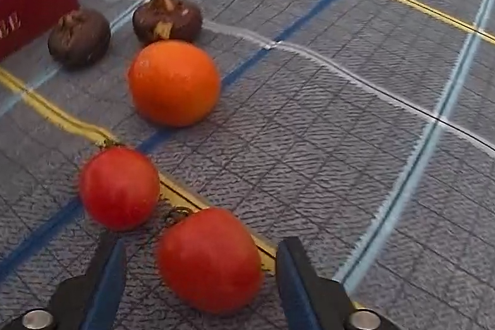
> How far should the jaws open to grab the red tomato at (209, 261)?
3.0 centimetres
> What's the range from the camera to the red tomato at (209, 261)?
11.2 centimetres
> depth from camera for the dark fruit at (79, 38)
21.9 centimetres
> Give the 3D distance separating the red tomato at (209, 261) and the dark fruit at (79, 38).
16.2 centimetres
